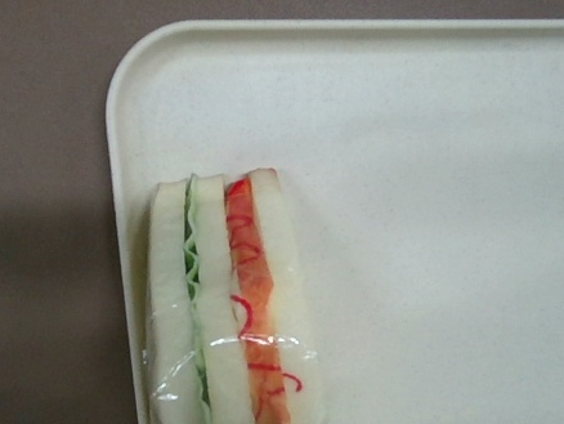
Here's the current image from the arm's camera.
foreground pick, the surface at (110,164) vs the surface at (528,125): surface at (110,164)
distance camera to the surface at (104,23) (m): 0.197
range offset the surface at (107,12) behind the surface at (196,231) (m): 0.035
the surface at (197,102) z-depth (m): 0.203
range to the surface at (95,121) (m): 0.198
